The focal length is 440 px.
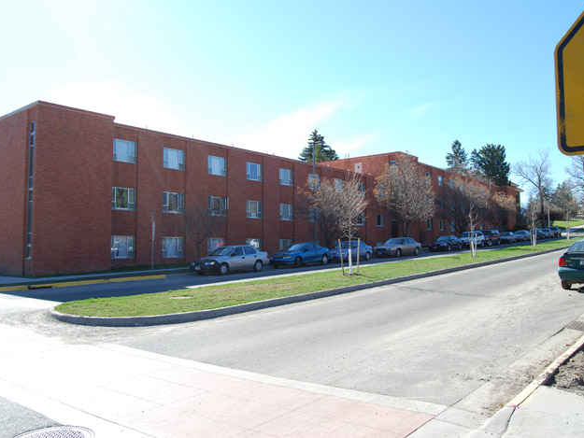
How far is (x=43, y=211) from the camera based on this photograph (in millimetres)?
23559

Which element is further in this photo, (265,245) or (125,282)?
(265,245)

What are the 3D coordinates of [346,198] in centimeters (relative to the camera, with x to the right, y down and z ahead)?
(367, -139, 2982)

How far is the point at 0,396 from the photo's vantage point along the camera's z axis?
17.8 ft

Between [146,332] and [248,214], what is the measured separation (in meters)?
25.4

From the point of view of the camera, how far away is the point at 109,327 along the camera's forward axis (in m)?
9.79

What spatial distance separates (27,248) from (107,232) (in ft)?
13.2

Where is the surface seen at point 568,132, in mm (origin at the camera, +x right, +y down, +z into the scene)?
(1676, -527, 2636)

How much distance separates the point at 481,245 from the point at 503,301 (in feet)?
117

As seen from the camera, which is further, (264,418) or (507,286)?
(507,286)

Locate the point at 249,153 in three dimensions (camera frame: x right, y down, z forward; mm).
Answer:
(-3356, -5122, 34727)

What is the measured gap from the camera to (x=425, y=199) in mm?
40219

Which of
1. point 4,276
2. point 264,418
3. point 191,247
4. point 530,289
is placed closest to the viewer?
point 264,418

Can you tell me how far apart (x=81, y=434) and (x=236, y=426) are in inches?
57.9

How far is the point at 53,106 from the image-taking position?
24.1 meters

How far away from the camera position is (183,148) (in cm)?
3077

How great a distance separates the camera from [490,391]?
5212 millimetres

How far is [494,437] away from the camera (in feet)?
12.6

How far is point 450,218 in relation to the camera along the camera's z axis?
52697mm

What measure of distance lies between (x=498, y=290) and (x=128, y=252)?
21.7 m

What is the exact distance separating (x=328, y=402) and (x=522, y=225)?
79.8m

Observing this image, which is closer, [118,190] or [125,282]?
[125,282]

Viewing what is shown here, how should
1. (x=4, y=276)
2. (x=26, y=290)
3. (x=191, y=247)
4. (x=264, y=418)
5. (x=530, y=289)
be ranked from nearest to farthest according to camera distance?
(x=264, y=418) → (x=530, y=289) → (x=26, y=290) → (x=4, y=276) → (x=191, y=247)
